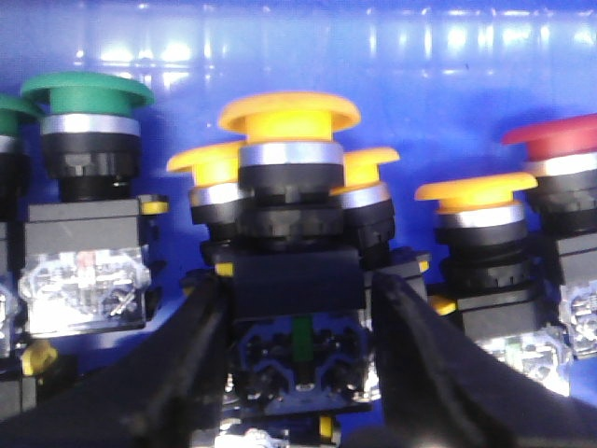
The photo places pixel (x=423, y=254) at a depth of fifteen centimetres.
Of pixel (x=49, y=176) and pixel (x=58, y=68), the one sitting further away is pixel (x=58, y=68).
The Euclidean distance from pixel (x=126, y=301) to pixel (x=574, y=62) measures nineteen centimetres.
